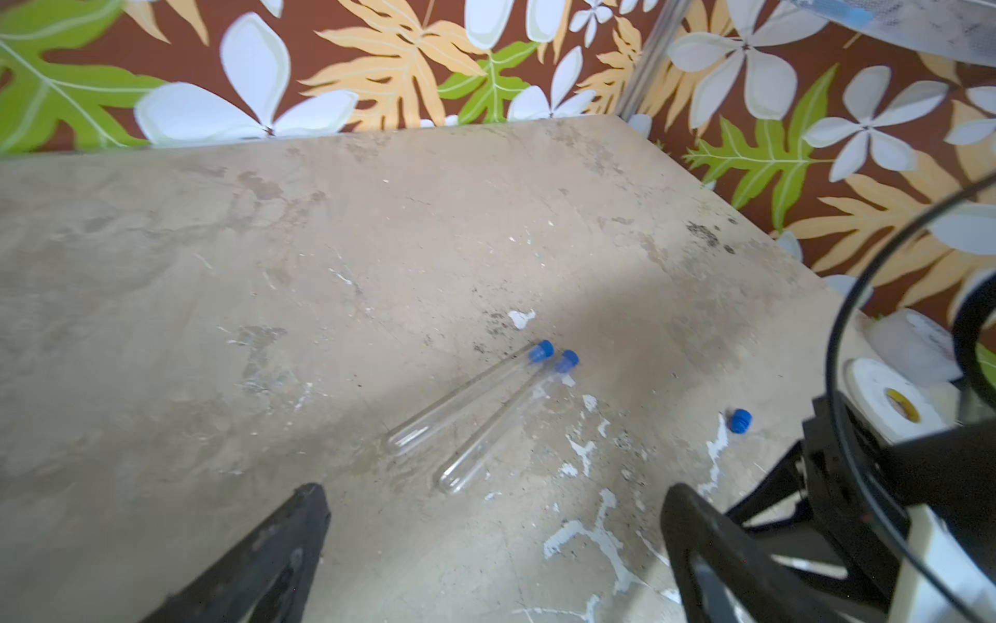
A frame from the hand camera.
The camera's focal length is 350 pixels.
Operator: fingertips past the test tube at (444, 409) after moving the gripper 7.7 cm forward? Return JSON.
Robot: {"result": false}
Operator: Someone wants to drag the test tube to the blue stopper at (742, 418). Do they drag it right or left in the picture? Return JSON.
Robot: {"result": "right"}
